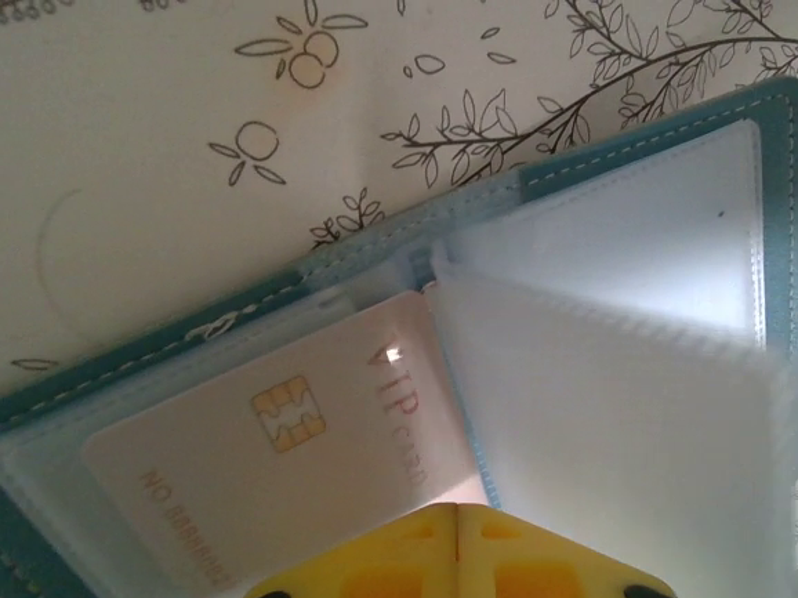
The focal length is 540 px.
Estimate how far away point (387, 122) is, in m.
0.087
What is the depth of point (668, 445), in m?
0.091
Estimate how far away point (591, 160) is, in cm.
10.7
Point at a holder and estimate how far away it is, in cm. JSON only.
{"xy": [664, 127], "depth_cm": 11.4}
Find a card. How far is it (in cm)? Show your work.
Pixel: (278, 444)
Opposite edges: (137, 532), (450, 393)
Apparent size = sqrt((450 - 137)**2 + (532 - 393)**2) = 342 px
Real size ~ 5.6 cm
Distance from the camera = focal length * real size / apparent size = 540 * 5.6 / 342 = 8.8 cm
